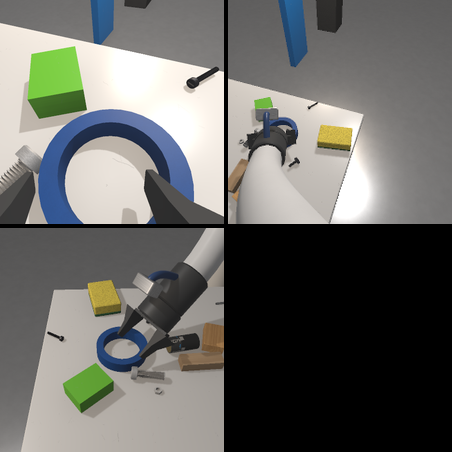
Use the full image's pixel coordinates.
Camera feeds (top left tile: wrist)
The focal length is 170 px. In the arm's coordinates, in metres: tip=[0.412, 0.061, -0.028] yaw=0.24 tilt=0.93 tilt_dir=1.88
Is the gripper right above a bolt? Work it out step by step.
Bolt: at (8, 178)
Spot straight below the gripper: (92, 189)
Offset right in the image ≈ -0.061 m
Offset up in the image ≈ 0.007 m
Image right, in the arm's axes = (cos(yaw), sin(yaw)) = (cos(0.24), sin(0.24)) = (0.971, 0.238)
Image up, in the arm's axes = (-sin(yaw), cos(yaw)) = (-0.238, 0.971)
Move = offset right × image right + offset up × image up = -0.061 × (0.971, 0.238) + 0.007 × (-0.238, 0.971) = (-0.061, -0.008) m
New position = tip + move = (0.412, 0.061) + (-0.061, -0.008) = (0.351, 0.053) m
Distance to move = √((-0.061)² + (-0.008)²) = 0.062 m
Lined up (within 0.02 m)? 0.062 ≥ 0.02, so no
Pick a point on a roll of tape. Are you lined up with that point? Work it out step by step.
Roll of tape: at (101, 127)
Spot straight below the gripper: (92, 189)
Offset right in the image ≈ 0.009 m
Offset up in the image ≈ 0.046 m
Image right, in the arm's axes = (cos(yaw), sin(yaw)) = (cos(0.24), sin(0.24)) = (0.971, 0.238)
Image up, in the arm's axes = (-sin(yaw), cos(yaw)) = (-0.238, 0.971)
Move = offset right × image right + offset up × image up = 0.009 × (0.971, 0.238) + 0.046 × (-0.238, 0.971) = (-0.002, 0.047) m
New position = tip + move = (0.412, 0.061) + (-0.002, 0.047) = (0.410, 0.108) m
Distance to move = √((-0.002)² + 0.047²) = 0.047 m
Lined up (within 0.02 m)? 0.047 ≥ 0.02, so no
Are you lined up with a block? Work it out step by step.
Block: at (56, 83)
Spot straight below the gripper: (92, 189)
Offset right in the image ≈ -0.031 m
Offset up in the image ≈ 0.090 m
Image right, in the arm's axes = (cos(yaw), sin(yaw)) = (cos(0.24), sin(0.24)) = (0.971, 0.238)
Image up, in the arm's axes = (-sin(yaw), cos(yaw)) = (-0.238, 0.971)
Move = offset right × image right + offset up × image up = -0.031 × (0.971, 0.238) + 0.090 × (-0.238, 0.971) = (-0.052, 0.080) m
New position = tip + move = (0.412, 0.061) + (-0.052, 0.080) = (0.360, 0.141) m
Distance to move = √((-0.052)² + 0.080²) = 0.095 m
Lined up (within 0.02 m)? 0.095 ≥ 0.02, so no
